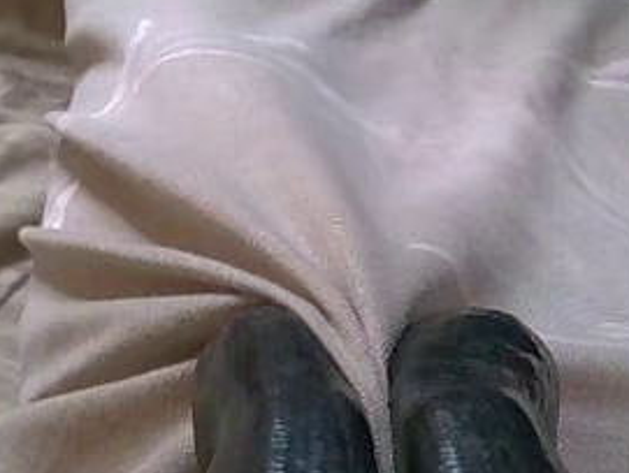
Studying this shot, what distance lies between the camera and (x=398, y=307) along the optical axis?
9.7cm

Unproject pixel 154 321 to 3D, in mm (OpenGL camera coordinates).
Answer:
(-22, -12, -124)

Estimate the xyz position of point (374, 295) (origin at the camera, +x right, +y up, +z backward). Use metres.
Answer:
(0.006, -0.006, -0.098)

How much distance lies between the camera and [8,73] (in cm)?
55.1

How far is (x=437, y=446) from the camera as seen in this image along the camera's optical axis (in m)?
0.07

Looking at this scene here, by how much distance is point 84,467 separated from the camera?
118 mm

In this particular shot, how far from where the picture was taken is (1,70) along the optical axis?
55.0 cm

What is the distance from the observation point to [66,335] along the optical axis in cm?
14.5

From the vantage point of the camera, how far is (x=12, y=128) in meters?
0.52

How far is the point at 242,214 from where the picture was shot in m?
0.13

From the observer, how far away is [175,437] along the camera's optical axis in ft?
0.35
